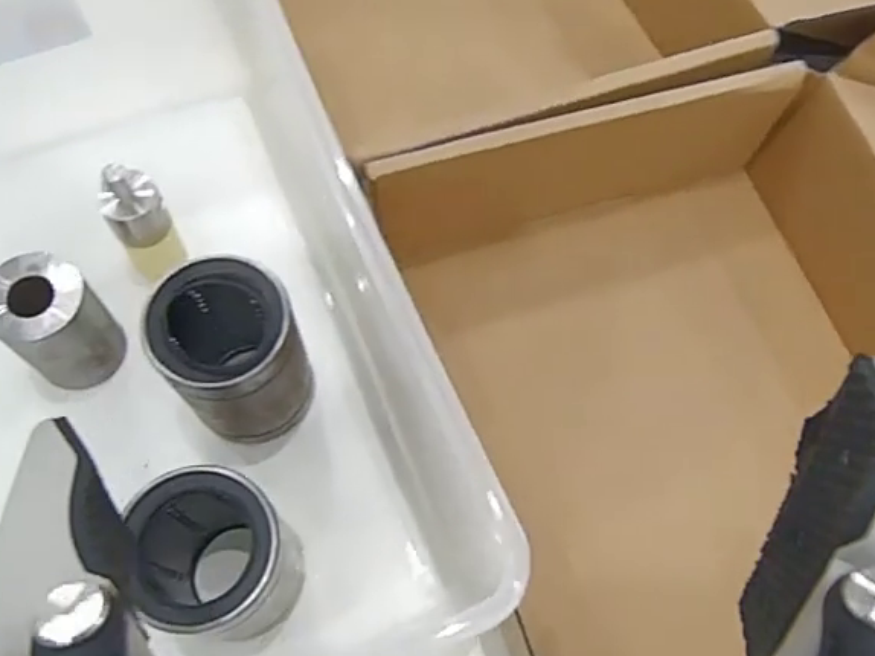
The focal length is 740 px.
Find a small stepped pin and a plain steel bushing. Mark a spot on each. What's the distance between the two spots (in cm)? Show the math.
Small stepped pin: at (133, 206), depth ~ 28.9 cm
Plain steel bushing: at (52, 316), depth ~ 26.4 cm
Offset across the image ~ 4.9 cm
Depth offset = 28.9 - 26.4 = 2.5 cm
Distance = sqrt(offset across the image**2 + depth offset**2) = sqrt(4.9**2 + 2.5**2) = 5.5 cm
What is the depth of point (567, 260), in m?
0.356
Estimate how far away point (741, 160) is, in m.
0.379
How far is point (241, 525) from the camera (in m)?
0.267
